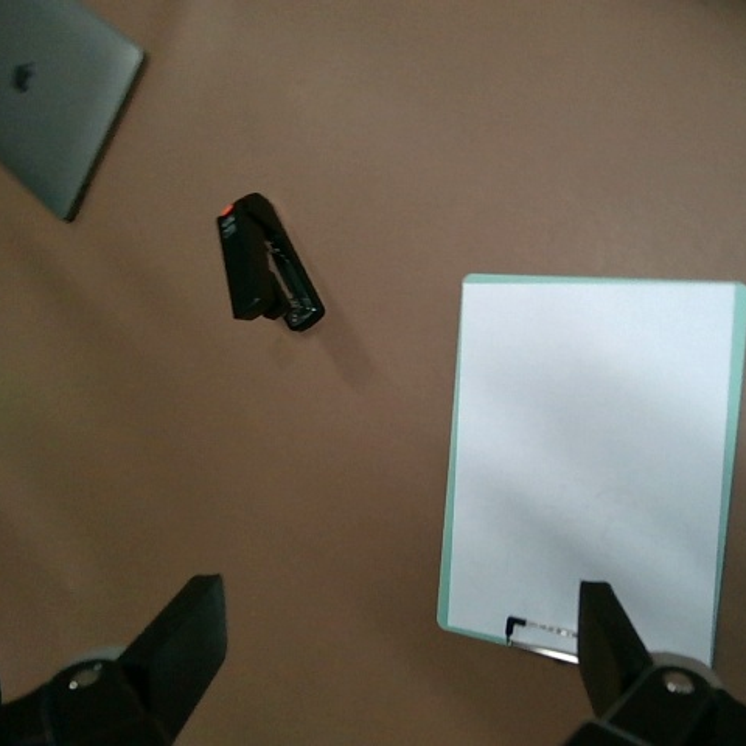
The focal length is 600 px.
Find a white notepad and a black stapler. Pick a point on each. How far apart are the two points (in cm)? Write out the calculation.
White notepad: at (596, 397), depth ≈ 47.5 cm
Black stapler: at (250, 232), depth ≈ 52.9 cm
Offset in the image plane ≈ 32.4 cm
Depth offset = 52.9 - 47.5 = 5.4 cm
Total distance = √(offset in the image plane² + depth offset²) = √(32.4² + 5.4²) = 32.8 cm
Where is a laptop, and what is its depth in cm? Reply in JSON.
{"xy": [41, 73], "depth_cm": 68.9}
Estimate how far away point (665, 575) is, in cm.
45.7
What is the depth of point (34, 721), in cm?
9.8
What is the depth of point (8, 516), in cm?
74.2
